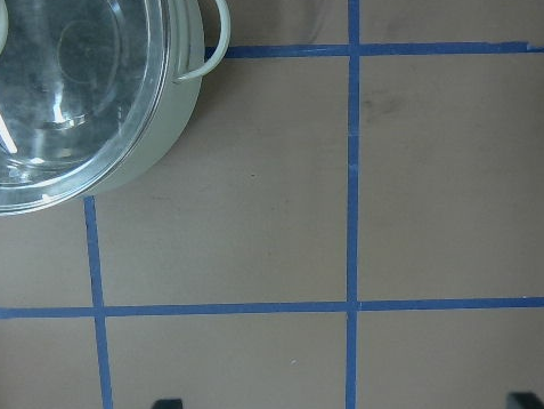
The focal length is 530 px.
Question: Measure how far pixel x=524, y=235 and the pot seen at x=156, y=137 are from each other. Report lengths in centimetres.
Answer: 34.5 cm.

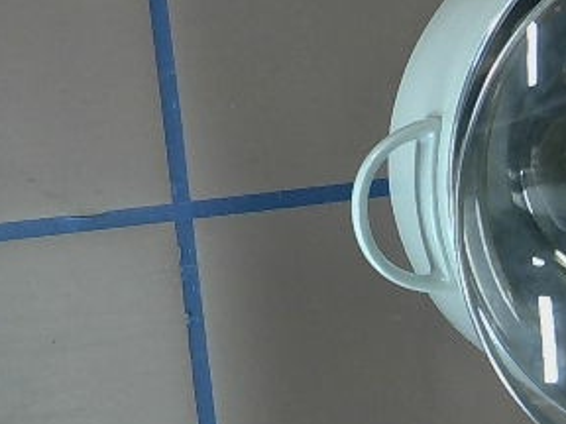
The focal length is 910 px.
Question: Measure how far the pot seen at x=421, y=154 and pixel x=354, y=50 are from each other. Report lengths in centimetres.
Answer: 11.9 cm.

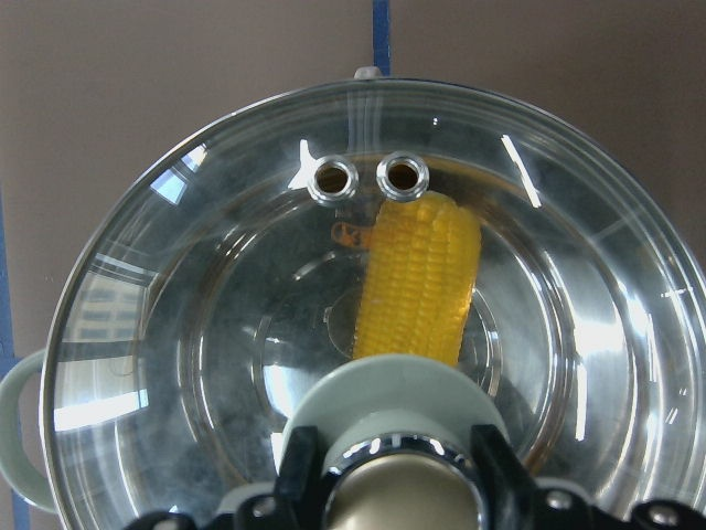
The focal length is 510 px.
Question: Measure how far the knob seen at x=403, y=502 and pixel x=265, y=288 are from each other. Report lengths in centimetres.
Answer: 16.6 cm.

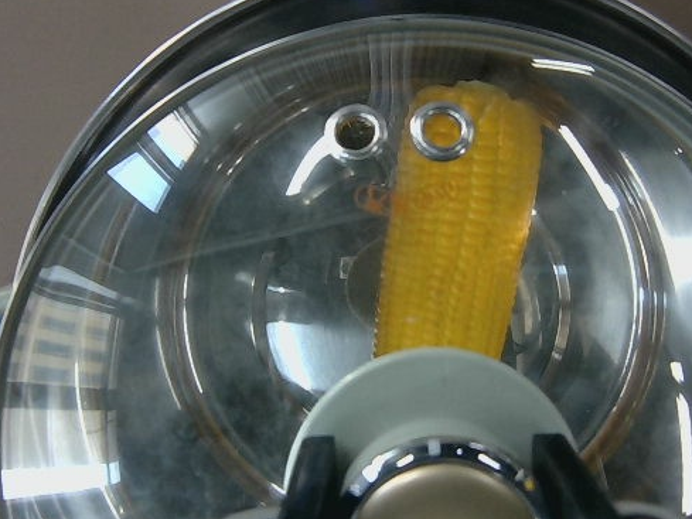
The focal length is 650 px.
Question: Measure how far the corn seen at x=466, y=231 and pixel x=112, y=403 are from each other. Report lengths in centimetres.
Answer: 13.3 cm.

